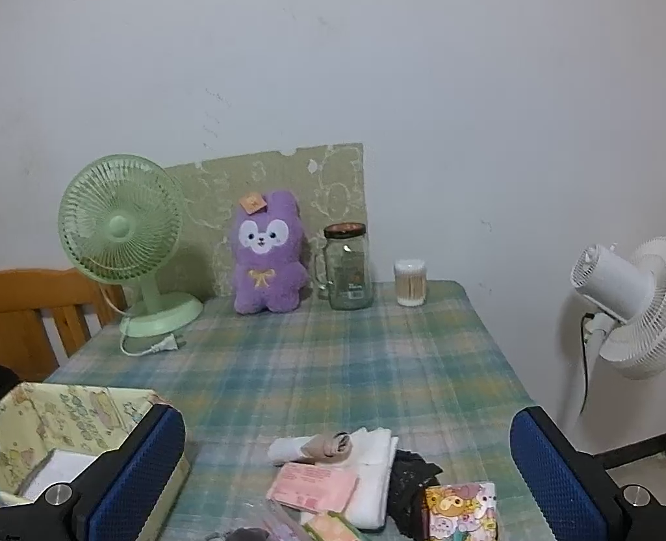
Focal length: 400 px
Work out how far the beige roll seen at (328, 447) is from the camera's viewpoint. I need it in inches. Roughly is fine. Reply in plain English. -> 12 in from the camera.
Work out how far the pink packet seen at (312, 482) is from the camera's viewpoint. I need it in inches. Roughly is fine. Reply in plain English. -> 11 in from the camera.
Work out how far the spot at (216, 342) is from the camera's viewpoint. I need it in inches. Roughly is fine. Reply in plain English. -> 24 in from the camera.
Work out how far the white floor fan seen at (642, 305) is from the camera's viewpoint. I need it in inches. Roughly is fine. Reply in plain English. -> 22 in from the camera.
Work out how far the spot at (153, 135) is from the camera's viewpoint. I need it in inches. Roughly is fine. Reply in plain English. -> 29 in from the camera.
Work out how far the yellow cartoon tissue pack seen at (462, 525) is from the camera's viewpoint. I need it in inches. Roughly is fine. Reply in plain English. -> 9 in from the camera.
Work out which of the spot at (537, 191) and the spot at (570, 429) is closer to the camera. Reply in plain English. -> It looks like the spot at (537, 191) is nearer.
